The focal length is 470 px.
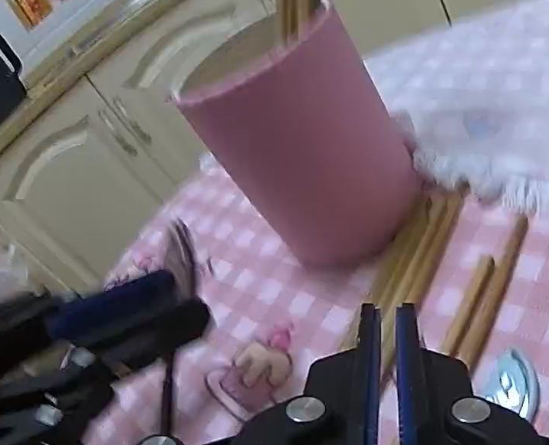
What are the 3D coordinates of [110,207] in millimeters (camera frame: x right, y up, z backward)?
(-428, 33, -1171)

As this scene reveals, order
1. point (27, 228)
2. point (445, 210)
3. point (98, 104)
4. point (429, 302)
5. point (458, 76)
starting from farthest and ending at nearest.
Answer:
point (27, 228)
point (98, 104)
point (458, 76)
point (445, 210)
point (429, 302)

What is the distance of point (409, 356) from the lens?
0.093 metres

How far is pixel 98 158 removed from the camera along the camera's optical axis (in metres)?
1.100

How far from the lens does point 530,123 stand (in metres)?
0.215

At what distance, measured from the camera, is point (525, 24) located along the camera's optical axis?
28.0 centimetres

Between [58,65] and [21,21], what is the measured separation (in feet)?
1.058

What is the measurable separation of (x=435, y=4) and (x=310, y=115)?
1181 mm

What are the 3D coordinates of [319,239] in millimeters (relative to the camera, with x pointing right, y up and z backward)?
(21, -8, -223)

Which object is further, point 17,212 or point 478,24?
point 17,212

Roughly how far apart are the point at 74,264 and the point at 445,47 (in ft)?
3.783

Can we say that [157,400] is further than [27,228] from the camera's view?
No

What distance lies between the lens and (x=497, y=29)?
0.969 feet

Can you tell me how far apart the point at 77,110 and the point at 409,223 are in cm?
100.3

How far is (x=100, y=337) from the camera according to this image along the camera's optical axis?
0.502 ft

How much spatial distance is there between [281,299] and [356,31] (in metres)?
1.047

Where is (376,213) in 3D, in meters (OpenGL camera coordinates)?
(0.047, 0.004, -0.215)

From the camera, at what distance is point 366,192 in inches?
8.15

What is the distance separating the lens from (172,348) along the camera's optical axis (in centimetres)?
16.0

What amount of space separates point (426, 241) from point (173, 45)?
96.3cm

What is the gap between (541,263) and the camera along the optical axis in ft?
0.552

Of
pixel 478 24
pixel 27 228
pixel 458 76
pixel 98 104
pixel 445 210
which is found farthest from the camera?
pixel 27 228

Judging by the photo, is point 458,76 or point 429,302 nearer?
point 429,302
